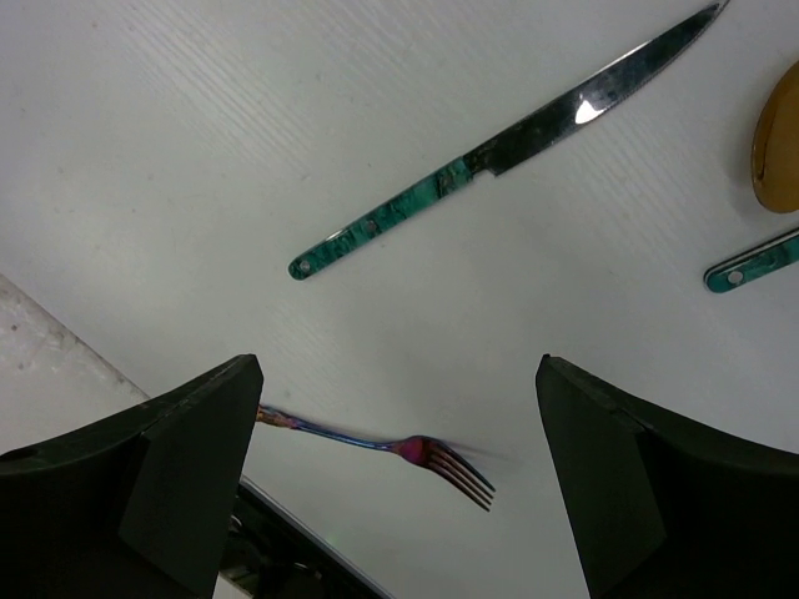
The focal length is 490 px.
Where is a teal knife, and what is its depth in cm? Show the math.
Position in the image: (626, 75)
Endpoints: (296, 279), (706, 28)
Span in pixels = √((706 - 296)² + (279 - 28)²) = 481 px
True span ≈ 22.1 cm
Distance = focal length · true span / span in pixels = 490 · 22.1 / 481 = 22.5 cm
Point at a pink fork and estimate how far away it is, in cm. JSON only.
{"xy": [426, 452], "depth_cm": 32.2}
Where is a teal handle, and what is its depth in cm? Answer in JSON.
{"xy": [447, 180], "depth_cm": 23.7}
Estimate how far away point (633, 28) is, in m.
0.198
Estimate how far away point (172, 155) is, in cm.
26.8
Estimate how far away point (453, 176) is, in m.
0.235
